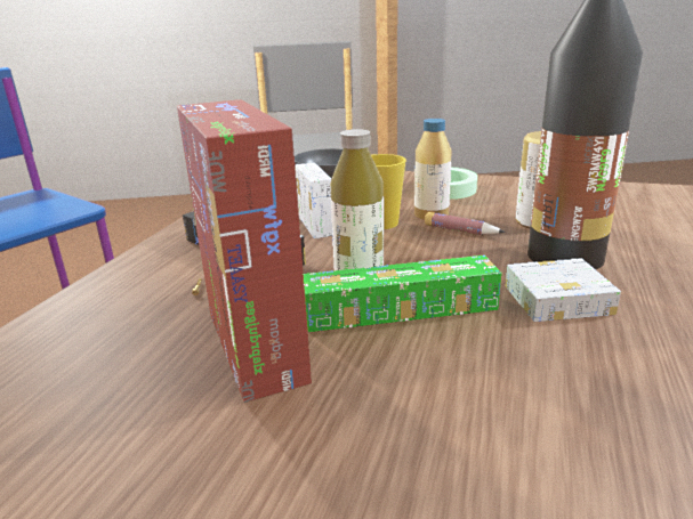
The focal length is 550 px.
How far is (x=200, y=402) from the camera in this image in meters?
0.439

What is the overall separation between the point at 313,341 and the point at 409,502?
0.199 metres

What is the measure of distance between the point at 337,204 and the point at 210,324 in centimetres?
17.6

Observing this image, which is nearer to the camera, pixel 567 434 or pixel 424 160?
pixel 567 434

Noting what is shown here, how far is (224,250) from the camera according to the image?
0.380 m

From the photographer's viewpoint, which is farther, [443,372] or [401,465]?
[443,372]

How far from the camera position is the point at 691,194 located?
33.63 inches

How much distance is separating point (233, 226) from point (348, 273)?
7.50 inches

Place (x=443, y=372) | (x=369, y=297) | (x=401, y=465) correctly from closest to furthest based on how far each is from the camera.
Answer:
1. (x=401, y=465)
2. (x=443, y=372)
3. (x=369, y=297)

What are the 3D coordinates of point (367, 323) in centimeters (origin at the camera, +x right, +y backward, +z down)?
(2.0, -53.4, 6.2)

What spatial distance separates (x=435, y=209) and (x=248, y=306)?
1.454 ft

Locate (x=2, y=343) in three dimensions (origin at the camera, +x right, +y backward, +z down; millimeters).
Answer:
(-333, -529, 82)

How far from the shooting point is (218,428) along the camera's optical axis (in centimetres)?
41.0

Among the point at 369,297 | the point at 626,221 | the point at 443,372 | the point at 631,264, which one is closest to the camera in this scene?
the point at 443,372

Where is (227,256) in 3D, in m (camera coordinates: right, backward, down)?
(-0.083, -0.383, -0.002)

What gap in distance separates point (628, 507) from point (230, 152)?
0.334 meters

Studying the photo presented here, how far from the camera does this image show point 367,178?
0.548m

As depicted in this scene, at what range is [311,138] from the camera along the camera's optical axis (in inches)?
95.79

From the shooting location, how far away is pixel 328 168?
36.32 inches

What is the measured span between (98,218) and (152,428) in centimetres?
137.5

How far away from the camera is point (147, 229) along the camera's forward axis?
9.063 feet

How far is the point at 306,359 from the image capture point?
1.454 feet

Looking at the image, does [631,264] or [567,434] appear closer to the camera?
[567,434]
